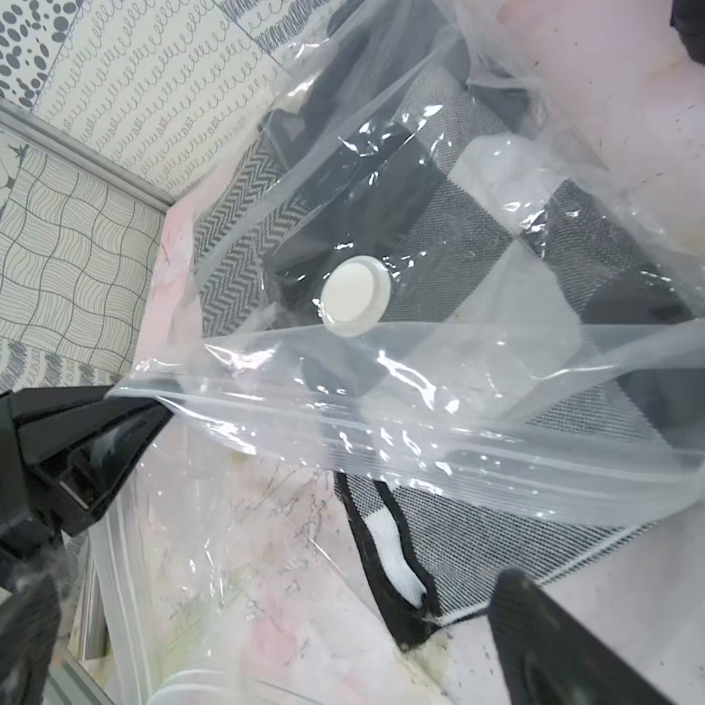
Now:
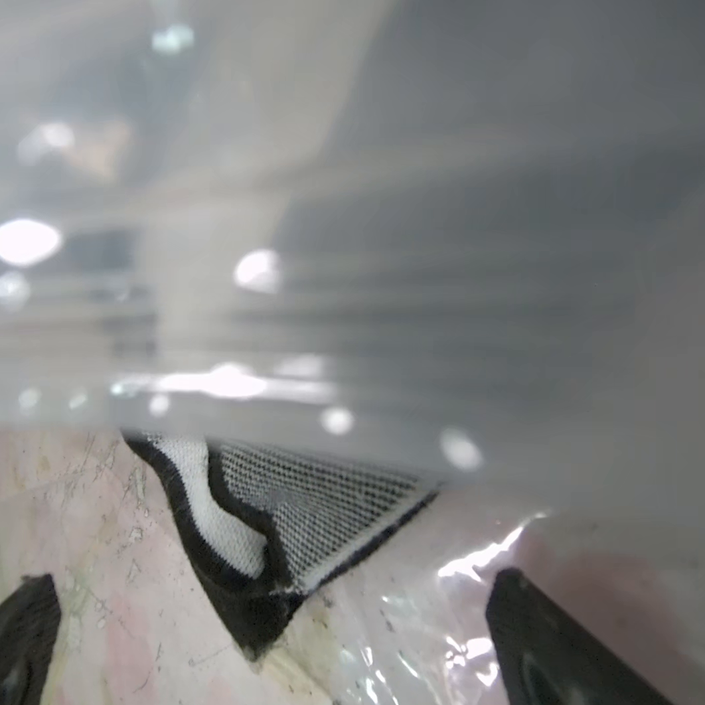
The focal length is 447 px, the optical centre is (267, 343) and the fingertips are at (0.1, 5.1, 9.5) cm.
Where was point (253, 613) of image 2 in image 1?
[413, 626]
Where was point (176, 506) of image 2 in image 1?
[369, 555]
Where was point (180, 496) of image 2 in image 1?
[372, 551]
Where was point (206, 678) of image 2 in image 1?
[344, 667]
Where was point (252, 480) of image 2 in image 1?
[431, 556]
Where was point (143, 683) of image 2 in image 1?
[284, 663]
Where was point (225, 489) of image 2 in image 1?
[413, 556]
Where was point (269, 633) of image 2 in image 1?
[419, 640]
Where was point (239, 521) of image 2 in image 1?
[414, 575]
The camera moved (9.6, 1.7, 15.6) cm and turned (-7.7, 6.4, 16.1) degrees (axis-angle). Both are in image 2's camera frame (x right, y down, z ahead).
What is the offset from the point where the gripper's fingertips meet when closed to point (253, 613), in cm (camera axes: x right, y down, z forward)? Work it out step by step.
In image 1: (413, 626)
Lens distortion: small
Without the rotation = (413, 626) rotated by (7.7, -6.4, -16.1) degrees = (410, 502)
Parallax in x = 410 - 253 = 157 px
Pixels from centre = 410 - 267 = 143 px
Depth = (focal length * move right - pixels from centre * move ahead) / parallax = (447 * 9.6 - 143 * 15.6) / 157 = (4291.2 - 2230.8) / 157 = 2060.4 / 157 = 13.1 cm
Right of the camera: about -0.4 cm
Down from the camera: about 7.4 cm
Offset = (right, down, depth) - fingertips = (-0.4, 7.4, 13.1) - (0.1, 5.1, 9.5) = (-0.5, 2.3, 3.6) cm
Would the fingertips close on that exact spot? no
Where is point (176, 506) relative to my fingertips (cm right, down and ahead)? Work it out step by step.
In image 1: (369, 555)
Lens distortion: small
Without the rotation = (369, 555) rotated by (7.7, -6.4, -16.1) degrees = (357, 455)
Parallax in x = 357 - 176 = 181 px
Pixels from centre = 357 - 267 = 90 px
Depth = (focal length * move right - pixels from centre * move ahead) / parallax = (447 * 9.6 - 90 * 15.6) / 181 = (4291.2 - 1404) / 181 = 2887.2 / 181 = 16.0 cm
Right of the camera: about -3.3 cm
Down from the camera: about 5.4 cm
Offset = (right, down, depth) - fingertips = (-3.3, 5.4, 16.0) - (0.1, 5.1, 9.5) = (-3.4, 0.3, 6.5) cm
Would the fingertips close on that exact spot? no
